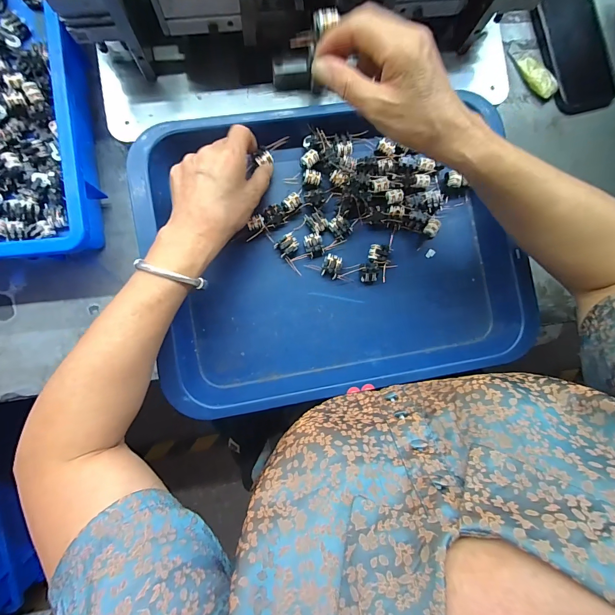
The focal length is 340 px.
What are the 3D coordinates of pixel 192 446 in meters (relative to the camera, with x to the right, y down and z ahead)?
(-0.386, 0.468, 1.147)

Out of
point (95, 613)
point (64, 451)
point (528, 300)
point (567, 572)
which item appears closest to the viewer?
point (567, 572)

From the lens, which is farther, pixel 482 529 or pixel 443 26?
pixel 443 26

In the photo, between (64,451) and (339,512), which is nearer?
(339,512)

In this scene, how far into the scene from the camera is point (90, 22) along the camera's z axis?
0.929 feet

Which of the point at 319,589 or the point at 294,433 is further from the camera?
the point at 294,433

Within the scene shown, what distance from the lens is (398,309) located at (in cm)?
38.5

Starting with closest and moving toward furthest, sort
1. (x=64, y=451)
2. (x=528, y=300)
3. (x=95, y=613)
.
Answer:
(x=95, y=613) → (x=64, y=451) → (x=528, y=300)

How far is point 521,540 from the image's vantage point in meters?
0.16

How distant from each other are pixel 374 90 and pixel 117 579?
343 mm

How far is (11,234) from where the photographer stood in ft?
1.20

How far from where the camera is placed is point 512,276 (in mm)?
364

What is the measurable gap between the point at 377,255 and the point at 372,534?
25.8 cm

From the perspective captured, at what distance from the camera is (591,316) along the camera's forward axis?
27.8cm

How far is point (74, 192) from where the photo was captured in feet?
1.02

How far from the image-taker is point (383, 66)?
237 millimetres

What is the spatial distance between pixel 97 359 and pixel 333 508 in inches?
7.76

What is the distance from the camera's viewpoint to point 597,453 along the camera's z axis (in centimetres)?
19.9

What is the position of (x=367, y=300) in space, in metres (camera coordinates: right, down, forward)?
(0.067, -0.008, 0.380)

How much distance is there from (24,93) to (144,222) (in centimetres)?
19.4

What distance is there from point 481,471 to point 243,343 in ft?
0.80

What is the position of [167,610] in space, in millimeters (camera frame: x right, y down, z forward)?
(-73, 157, 176)

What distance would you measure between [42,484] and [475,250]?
0.45m
